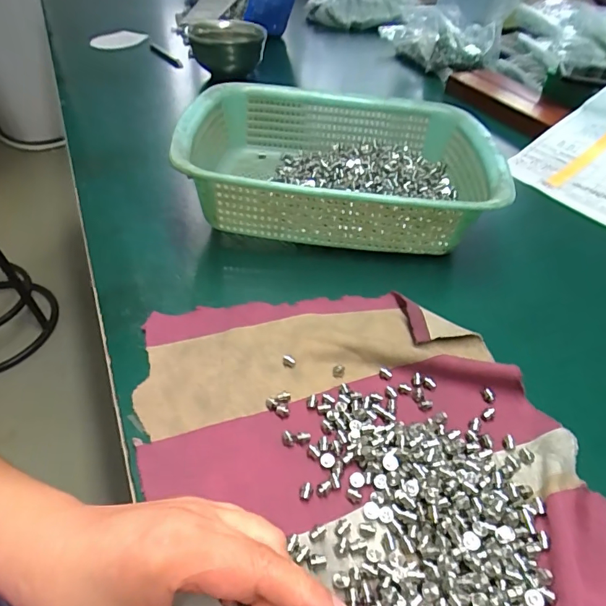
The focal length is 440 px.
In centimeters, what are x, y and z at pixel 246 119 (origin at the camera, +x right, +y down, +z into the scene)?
(-6.4, -20.8, 50.2)

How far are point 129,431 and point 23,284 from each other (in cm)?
146.6

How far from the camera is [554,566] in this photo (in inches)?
8.99

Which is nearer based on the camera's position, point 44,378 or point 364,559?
point 364,559

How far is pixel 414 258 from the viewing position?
0.40 meters

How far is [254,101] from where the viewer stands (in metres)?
0.51

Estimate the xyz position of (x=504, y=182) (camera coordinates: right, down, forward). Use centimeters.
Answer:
(16.5, -9.9, 36.3)

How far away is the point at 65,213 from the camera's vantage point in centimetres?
217.2

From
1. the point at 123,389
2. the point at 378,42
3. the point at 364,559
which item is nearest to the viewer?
the point at 364,559

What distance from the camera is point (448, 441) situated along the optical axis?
0.27 metres

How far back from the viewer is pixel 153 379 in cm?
31.0

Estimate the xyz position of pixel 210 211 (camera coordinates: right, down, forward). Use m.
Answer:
(-0.084, -0.083, 0.401)

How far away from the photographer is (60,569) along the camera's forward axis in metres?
0.18

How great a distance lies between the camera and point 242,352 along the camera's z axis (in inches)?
12.97

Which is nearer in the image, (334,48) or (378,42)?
(378,42)

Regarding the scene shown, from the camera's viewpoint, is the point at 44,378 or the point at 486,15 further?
the point at 44,378

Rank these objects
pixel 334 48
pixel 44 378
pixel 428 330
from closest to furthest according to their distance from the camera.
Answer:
1. pixel 428 330
2. pixel 334 48
3. pixel 44 378

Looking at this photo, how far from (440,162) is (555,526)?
14.09 inches

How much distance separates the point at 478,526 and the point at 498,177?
27.1 centimetres

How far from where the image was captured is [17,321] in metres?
1.43

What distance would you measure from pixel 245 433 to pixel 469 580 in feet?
0.48

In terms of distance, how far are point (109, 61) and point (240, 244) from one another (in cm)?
56.7

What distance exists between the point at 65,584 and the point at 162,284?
0.24 m
